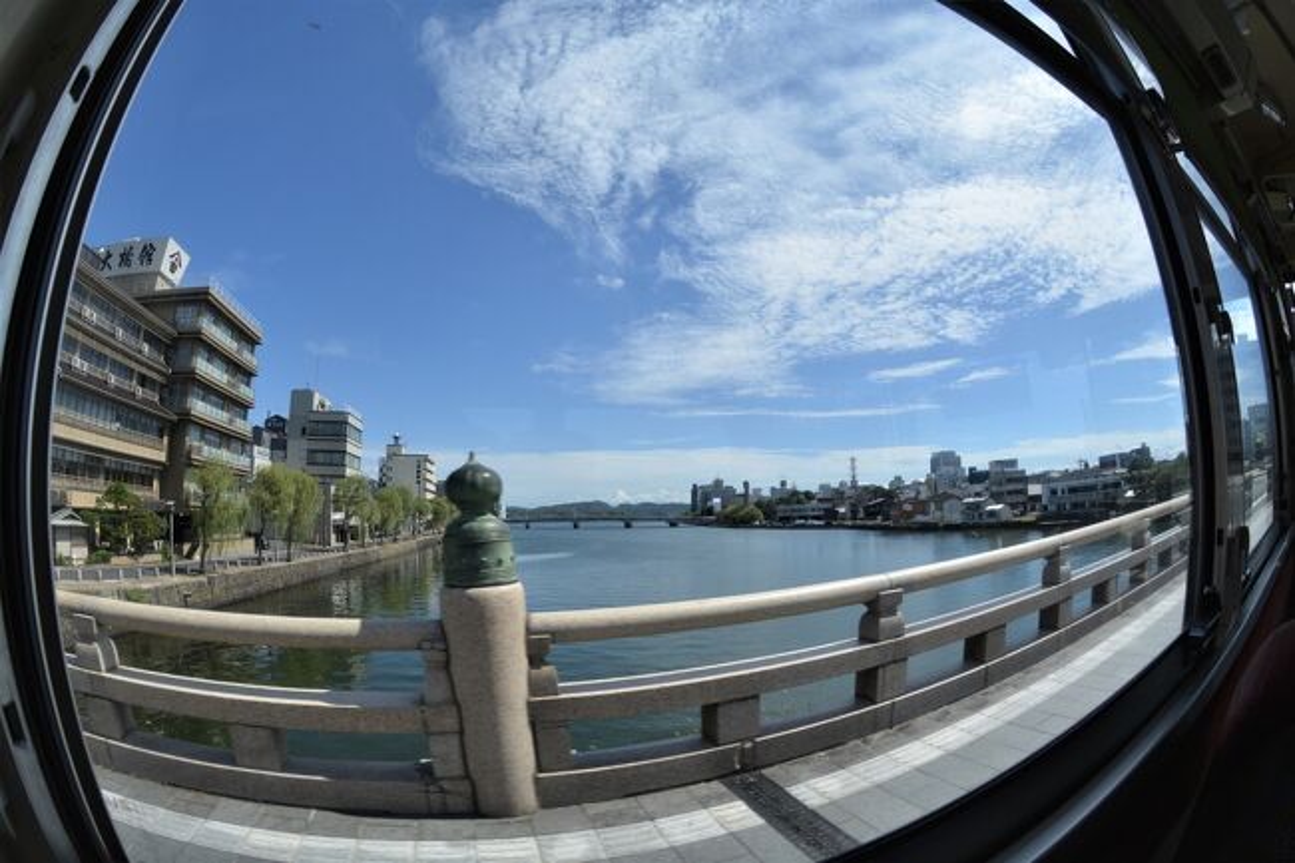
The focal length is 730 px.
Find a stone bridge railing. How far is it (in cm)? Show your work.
Pixel: (530, 702)
Edge pixels: (92, 726), (1184, 567)
Apparent span = √((1184 - 92)² + (726 - 567)²) = 1104 px
Actual span ≈ 719.1 cm
Depth = focal length · actual span / apparent span = 730 · 719.1 / 1104 = 475.5 cm
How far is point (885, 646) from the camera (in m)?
6.245
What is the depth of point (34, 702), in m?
2.747
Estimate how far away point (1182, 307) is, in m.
6.164
